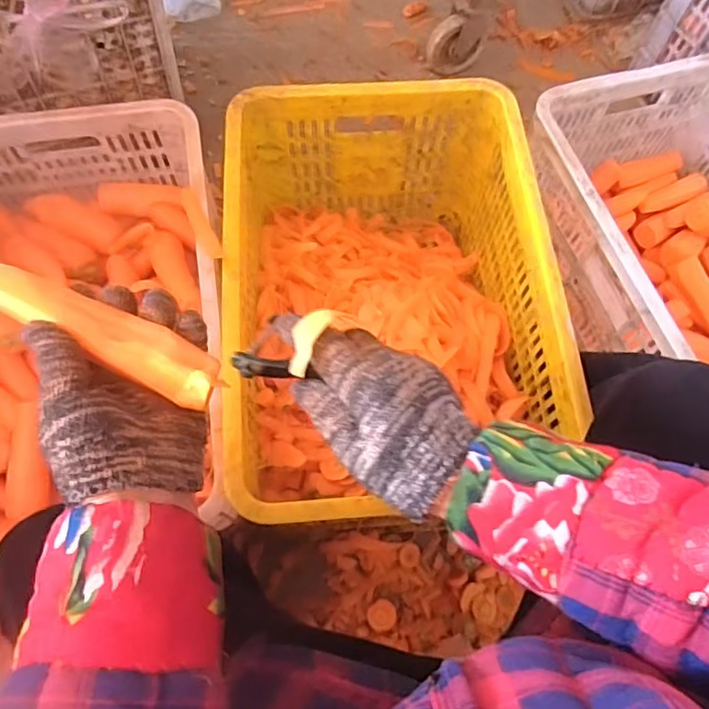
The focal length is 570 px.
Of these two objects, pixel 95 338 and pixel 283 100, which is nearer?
pixel 95 338

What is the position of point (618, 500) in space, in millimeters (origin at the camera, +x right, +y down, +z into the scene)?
(125, 69, 268)

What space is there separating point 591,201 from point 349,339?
489mm

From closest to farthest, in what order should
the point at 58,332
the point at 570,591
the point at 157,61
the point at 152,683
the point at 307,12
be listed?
the point at 152,683 < the point at 570,591 < the point at 58,332 < the point at 157,61 < the point at 307,12

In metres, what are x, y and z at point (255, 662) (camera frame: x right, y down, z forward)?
(-0.062, 0.192, 0.353)

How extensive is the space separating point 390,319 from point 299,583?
382 mm

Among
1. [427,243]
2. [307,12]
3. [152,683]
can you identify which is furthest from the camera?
[307,12]

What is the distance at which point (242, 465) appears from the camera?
543 mm

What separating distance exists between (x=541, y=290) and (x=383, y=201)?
381 mm

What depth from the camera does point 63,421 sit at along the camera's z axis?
27.8 cm

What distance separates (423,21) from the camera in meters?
1.179

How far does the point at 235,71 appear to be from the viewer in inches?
44.77

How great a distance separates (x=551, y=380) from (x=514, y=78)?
801mm

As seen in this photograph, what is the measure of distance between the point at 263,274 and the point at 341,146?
0.729 ft

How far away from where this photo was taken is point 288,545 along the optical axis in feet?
2.579

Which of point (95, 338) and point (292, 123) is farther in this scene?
point (292, 123)

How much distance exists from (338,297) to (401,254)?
174 millimetres

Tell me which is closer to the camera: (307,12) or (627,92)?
(627,92)

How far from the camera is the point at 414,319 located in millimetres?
711

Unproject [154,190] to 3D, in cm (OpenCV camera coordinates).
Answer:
(-28.5, -23.3, 80.6)

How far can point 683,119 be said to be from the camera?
2.849 ft

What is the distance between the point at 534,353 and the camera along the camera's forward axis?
664 millimetres

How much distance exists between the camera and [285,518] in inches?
20.56
